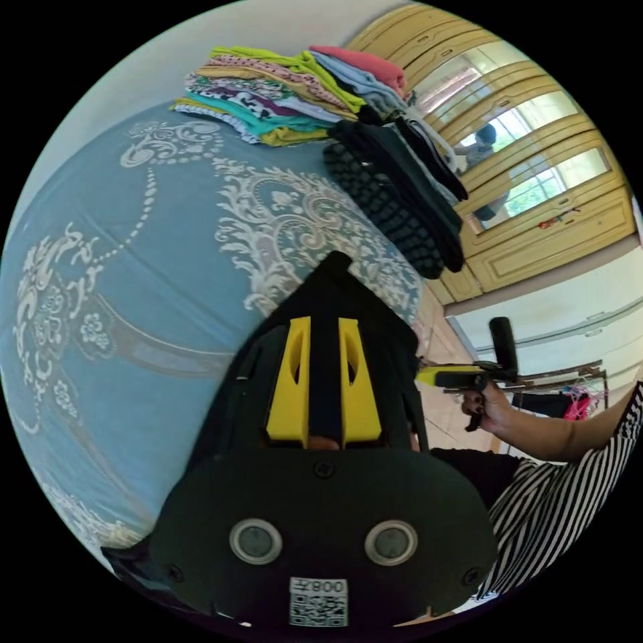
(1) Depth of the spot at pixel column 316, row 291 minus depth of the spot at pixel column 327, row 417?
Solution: approximately 1.6 in
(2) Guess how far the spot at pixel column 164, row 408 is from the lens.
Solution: approximately 6.3 in
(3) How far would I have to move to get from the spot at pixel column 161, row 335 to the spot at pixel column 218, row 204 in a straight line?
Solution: approximately 8.6 in
